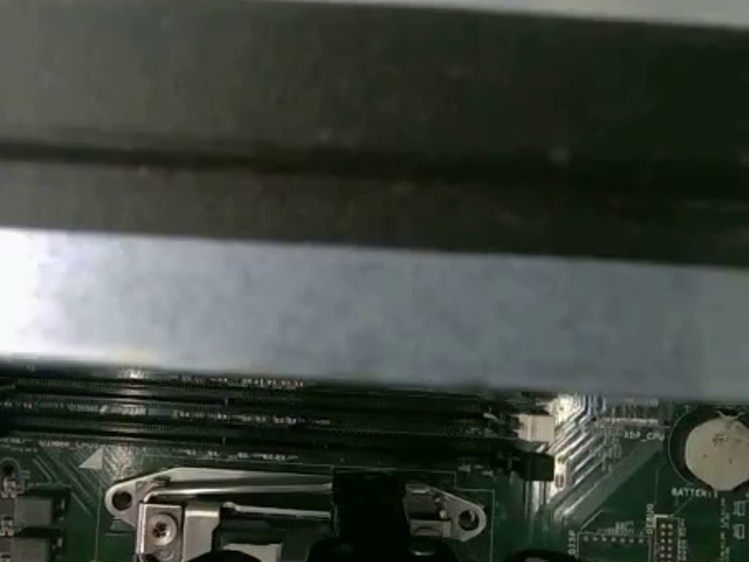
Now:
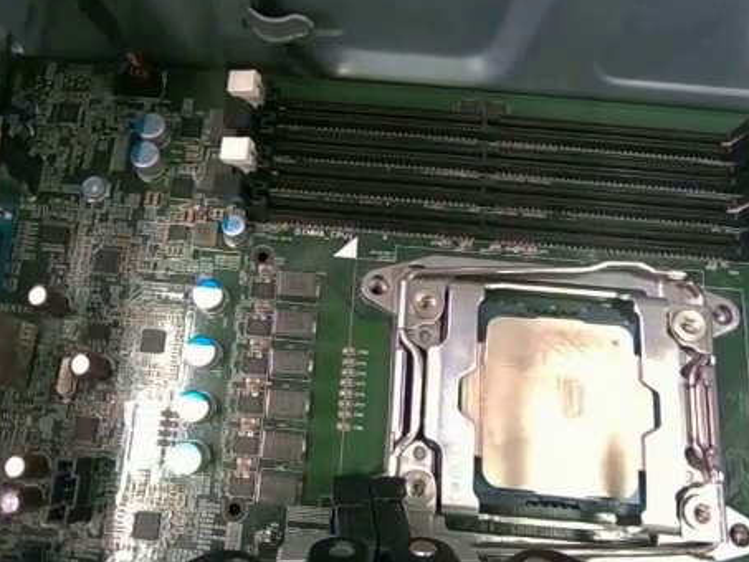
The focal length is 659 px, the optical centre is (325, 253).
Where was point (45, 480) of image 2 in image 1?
out of view
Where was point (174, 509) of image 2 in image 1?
out of view
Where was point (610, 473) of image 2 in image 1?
out of view
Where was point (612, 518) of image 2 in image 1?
out of view
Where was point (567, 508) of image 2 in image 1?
out of view
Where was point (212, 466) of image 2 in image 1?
out of view
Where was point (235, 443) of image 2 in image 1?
out of view
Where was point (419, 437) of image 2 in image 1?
out of view
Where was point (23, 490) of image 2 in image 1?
out of view
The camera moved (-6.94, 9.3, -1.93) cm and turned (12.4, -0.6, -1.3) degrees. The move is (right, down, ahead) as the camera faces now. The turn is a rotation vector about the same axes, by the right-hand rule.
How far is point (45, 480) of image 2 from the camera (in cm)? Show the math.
Same point in image 1: out of view, so can't triangulate
Estimated depth: about 16.3 cm
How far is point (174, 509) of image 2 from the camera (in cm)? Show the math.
Same point in image 1: out of view, so can't triangulate
Estimated depth: about 16.4 cm
